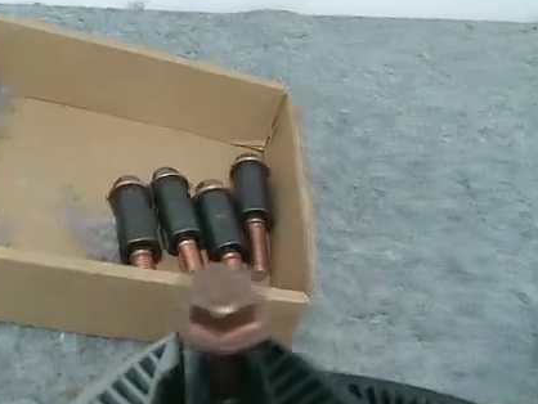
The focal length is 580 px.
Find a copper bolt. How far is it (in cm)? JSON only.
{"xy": [223, 315], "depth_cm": 11.6}
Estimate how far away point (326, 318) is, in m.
0.27
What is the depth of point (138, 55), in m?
0.31
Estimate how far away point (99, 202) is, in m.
0.29
